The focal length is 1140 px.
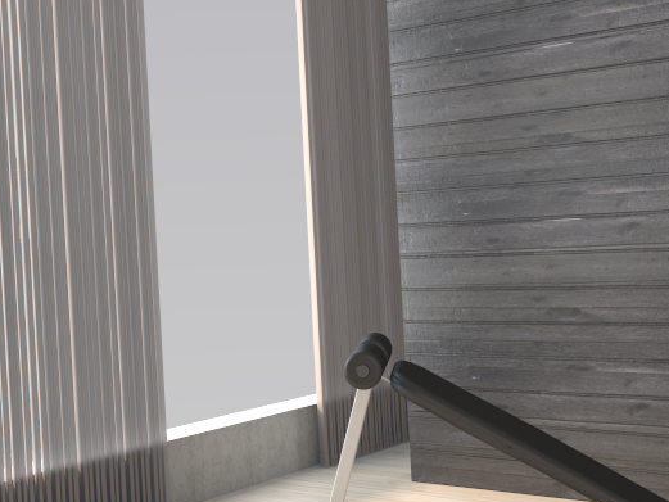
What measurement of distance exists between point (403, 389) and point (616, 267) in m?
1.73

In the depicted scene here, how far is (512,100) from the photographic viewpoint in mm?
4173

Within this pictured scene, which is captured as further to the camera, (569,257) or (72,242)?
(569,257)

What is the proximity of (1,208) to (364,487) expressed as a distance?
181cm

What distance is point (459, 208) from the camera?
4.33 m

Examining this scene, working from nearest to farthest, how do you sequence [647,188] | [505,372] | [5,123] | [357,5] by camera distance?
[5,123] → [647,188] → [505,372] → [357,5]

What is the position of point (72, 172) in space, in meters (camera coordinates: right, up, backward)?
(-0.87, 0.26, -3.76)

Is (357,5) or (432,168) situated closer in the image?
(432,168)

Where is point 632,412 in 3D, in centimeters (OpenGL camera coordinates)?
(102, -56, -396)

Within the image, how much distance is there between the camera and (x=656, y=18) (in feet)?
12.6

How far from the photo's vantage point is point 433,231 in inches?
173

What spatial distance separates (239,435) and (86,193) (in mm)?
1248

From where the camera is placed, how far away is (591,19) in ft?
13.1

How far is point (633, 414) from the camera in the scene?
3.96 meters

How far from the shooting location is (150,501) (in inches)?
157

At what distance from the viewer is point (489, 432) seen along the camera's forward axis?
2436mm

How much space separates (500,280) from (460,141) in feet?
1.78

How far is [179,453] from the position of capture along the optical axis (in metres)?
4.23

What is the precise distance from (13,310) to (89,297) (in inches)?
12.2

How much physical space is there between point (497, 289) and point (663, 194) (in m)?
0.71

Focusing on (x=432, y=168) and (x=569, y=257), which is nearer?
(x=569, y=257)

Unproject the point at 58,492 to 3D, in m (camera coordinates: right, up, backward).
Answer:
(-0.90, -0.78, -3.67)

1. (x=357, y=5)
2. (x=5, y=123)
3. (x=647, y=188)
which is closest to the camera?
(x=5, y=123)
